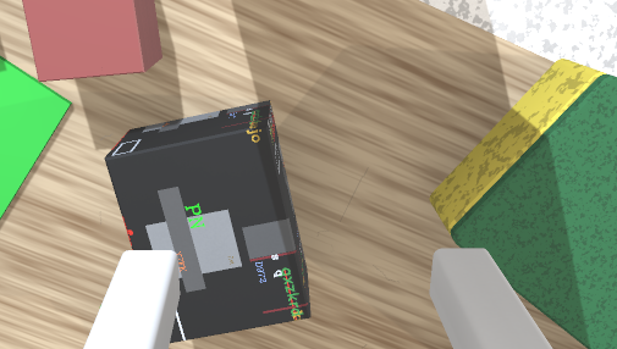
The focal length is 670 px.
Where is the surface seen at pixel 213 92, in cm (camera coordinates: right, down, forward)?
(-3.6, -3.1, 24.7)

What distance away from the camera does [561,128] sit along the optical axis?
0.702 feet

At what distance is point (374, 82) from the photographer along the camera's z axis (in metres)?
0.248

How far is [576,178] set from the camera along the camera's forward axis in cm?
21.9

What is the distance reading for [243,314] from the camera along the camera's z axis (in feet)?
0.760

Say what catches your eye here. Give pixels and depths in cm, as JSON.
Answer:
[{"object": "block", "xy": [91, 18], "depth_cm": 20.4}, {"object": "box", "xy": [216, 217], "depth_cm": 22.0}]

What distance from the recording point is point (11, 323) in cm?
27.4

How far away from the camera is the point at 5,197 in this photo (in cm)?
25.4

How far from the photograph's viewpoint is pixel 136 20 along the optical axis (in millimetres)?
205

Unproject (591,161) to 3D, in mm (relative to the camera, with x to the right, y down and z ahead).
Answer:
(90, -4, 218)

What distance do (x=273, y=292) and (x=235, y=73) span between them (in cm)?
8.1

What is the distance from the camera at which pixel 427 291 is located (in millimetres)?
276
